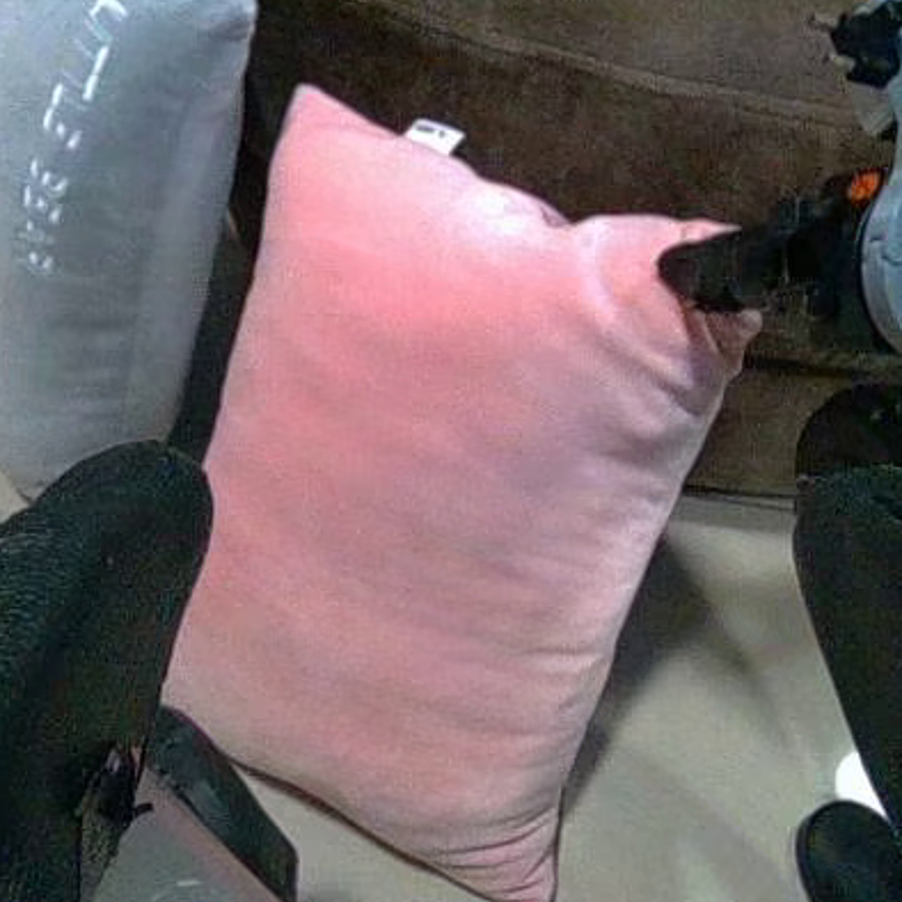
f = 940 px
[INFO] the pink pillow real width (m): 0.237
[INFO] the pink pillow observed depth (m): 0.445
